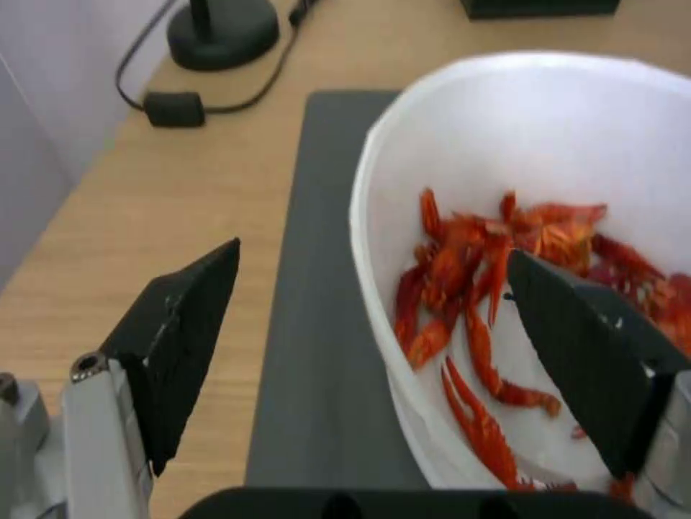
Q: Tell me the distance between pixel x=56, y=269 and pixel x=482, y=344.
A: 35.1cm
B: 24.4cm
A: A: 35.1cm
Q: How far is pixel x=610, y=90 from me, looking through this camera?
A: 22.0cm
B: 42.8cm
A: A: 22.0cm
Q: Am I right that pixel x=491, y=370 is closer to the camera than pixel x=42, y=269, or not?
A: No
B: Yes
A: B: Yes
Q: How much distance separates the camera from pixel x=455, y=101?
A: 34.6cm
B: 15.7cm
C: 23.4cm
A: C: 23.4cm
Q: I'm trying to tell which is farther from the camera, pixel x=211, y=317 or pixel x=482, y=344.
A: pixel x=211, y=317
B: pixel x=482, y=344
A: B: pixel x=482, y=344
